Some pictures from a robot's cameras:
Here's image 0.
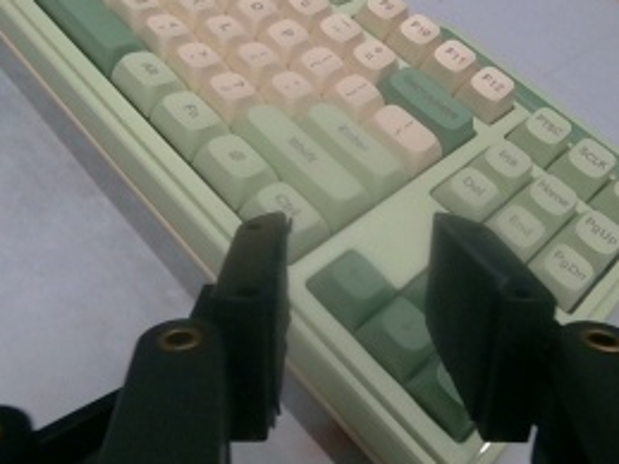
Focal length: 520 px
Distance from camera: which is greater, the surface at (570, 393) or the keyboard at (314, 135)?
the keyboard at (314, 135)
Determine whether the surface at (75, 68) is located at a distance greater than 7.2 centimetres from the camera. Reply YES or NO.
YES
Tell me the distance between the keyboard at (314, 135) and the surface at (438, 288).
8.9 centimetres
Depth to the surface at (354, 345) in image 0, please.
13.6 centimetres
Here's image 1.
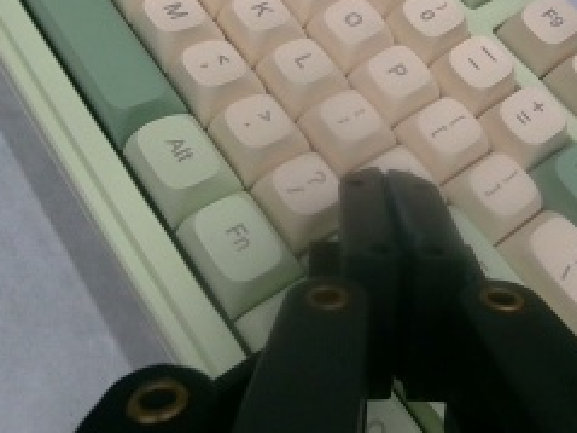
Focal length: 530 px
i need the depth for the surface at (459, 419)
7.2 centimetres
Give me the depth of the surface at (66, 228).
13.3 centimetres
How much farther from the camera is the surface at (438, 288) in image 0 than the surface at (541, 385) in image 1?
4.5 centimetres
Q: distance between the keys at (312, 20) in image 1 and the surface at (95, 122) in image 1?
5.9 centimetres
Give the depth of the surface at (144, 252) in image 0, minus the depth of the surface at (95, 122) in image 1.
4.2 centimetres
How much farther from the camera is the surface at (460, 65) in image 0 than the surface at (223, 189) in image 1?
8.9 centimetres
